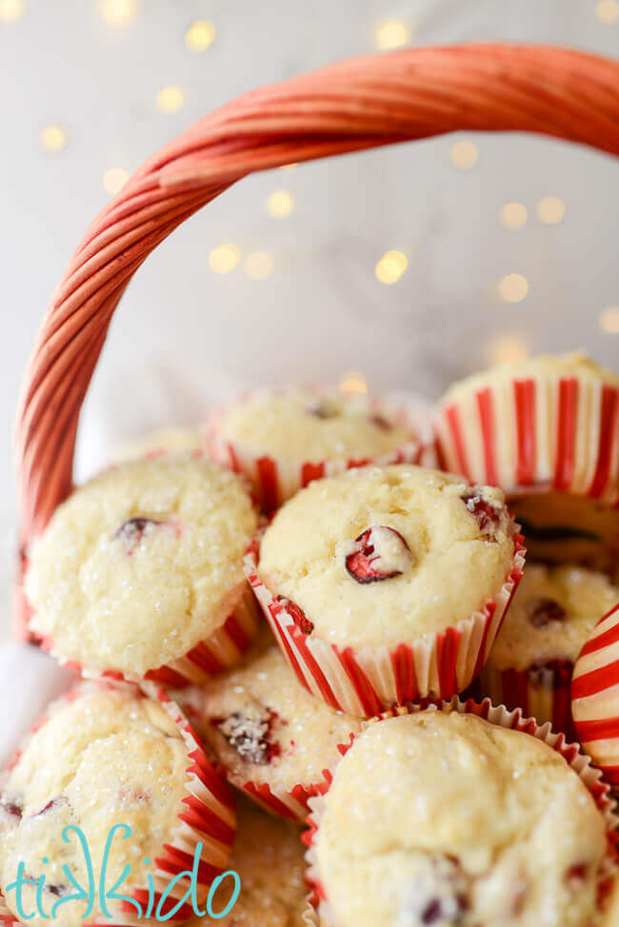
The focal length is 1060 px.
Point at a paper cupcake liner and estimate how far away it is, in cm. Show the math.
Position in the image: (394, 663)
Opposite edges: (286, 658), (491, 646)
Span in pixels = sqrt((491 - 286)^2 + (658 - 646)^2) = 205 px
Physical span ≈ 5.3 cm
Distance from the camera = focal length * physical span / span in pixels = 1060 * 5.3 / 205 = 27.4 cm
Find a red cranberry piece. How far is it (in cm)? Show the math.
Position in the image: (378, 555)
Opposite edges: (346, 568), (406, 542)
Span in pixels = sqrt((406 - 346)^2 + (568 - 542)^2) = 65 px
Physical span ≈ 1.7 cm
Distance from the camera = focal length * physical span / span in pixels = 1060 * 1.7 / 65 = 27.7 cm
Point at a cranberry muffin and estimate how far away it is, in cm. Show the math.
Position in the image: (388, 583)
Opposite edges: (271, 625), (517, 536)
Span in pixels = sqrt((517 - 271)^2 + (625 - 536)^2) = 262 px
Physical span ≈ 6.8 cm
Distance from the camera = focal length * physical span / span in pixels = 1060 * 6.8 / 262 = 27.5 cm
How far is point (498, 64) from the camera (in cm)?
24.3
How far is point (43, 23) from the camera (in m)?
0.383
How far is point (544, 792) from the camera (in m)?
0.253
